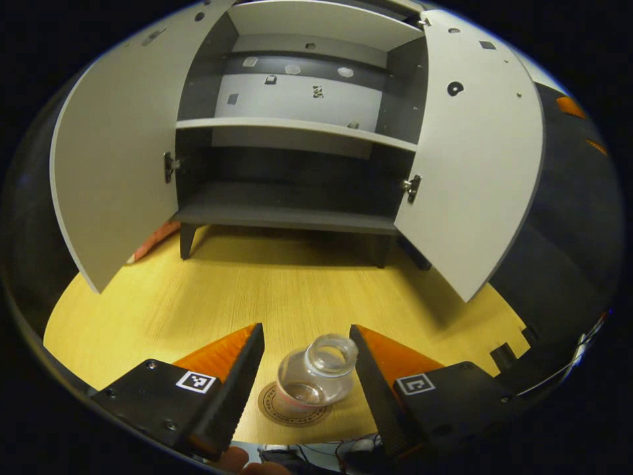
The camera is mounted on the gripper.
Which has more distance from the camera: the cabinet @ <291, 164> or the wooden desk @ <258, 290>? Between the wooden desk @ <258, 290> and the cabinet @ <291, 164>, the one lying at greater depth is the cabinet.
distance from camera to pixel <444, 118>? The depth of pixel <444, 118> is 24.6 cm.
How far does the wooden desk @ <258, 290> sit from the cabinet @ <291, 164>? The segment joining the cabinet @ <291, 164> and the wooden desk @ <258, 290> has a length of 39.5 cm.
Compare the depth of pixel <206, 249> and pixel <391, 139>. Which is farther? Of the pair pixel <206, 249> and pixel <391, 139>, the one farther out is pixel <206, 249>.
